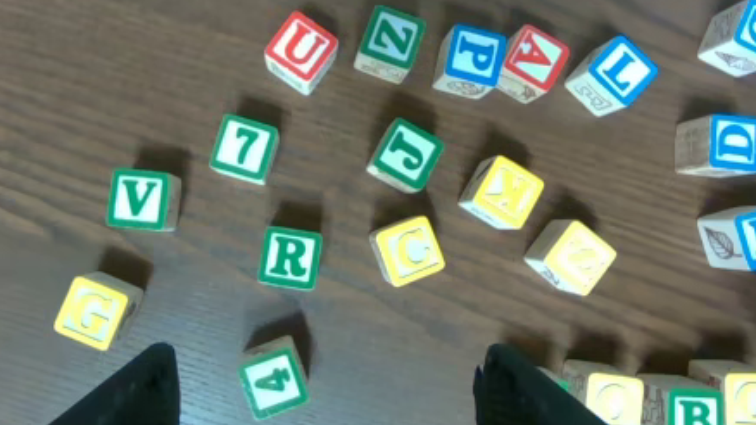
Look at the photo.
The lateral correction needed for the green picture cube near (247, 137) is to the left.
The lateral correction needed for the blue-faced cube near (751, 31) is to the right.
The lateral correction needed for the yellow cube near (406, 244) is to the right.
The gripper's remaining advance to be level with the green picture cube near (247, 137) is twenty centimetres.
